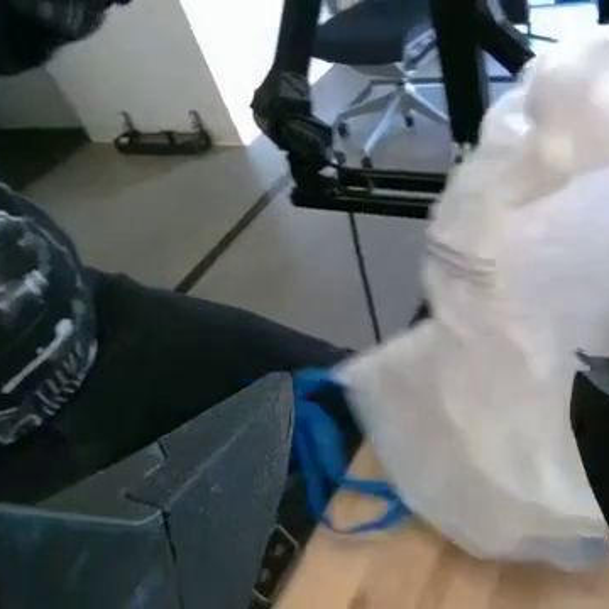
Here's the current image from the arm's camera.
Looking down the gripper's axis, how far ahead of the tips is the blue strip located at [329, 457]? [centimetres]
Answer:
28.6 cm forward.
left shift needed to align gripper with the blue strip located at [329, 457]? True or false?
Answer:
True.
